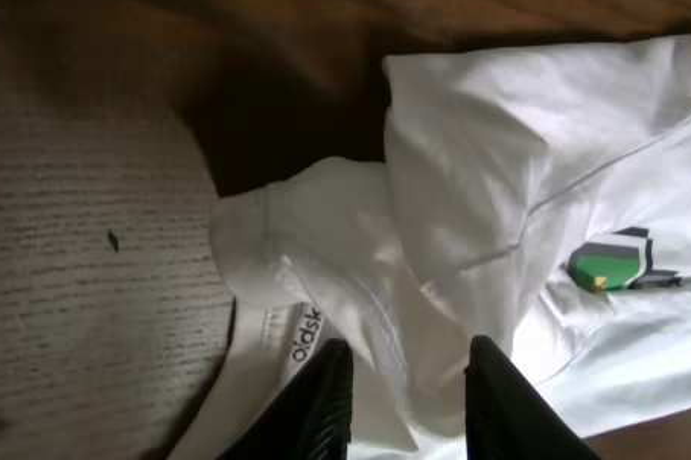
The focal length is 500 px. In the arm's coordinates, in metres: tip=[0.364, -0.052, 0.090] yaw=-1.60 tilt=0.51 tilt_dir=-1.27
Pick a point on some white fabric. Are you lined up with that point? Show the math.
White fabric: pixel (562, 145)
Spot straight below the gripper: (315, 266)
Error right in the picture ≈ 0.122 m
Error up in the picture ≈ 0.017 m
Picture right, in the arm's axes = (cos(yaw), sin(yaw)) = (cos(-1.60), sin(-1.60)) = (-0.029, -1.000)
Picture up, in the arm's axes = (-sin(yaw), cos(yaw)) = (1.000, -0.029)
Move = error right · picture right + error up · picture up = 0.122 · (-0.029, -1.000) + 0.017 · (1.000, -0.029) = (0.013, -0.122) m
New position = tip + move = (0.364, -0.052) + (0.013, -0.122) = (0.377, -0.174) m
Distance to move = √(0.013² + (-0.122)²) = 0.123 m
Lined up (within 0.02 m)? 0.123 ≥ 0.02, so no
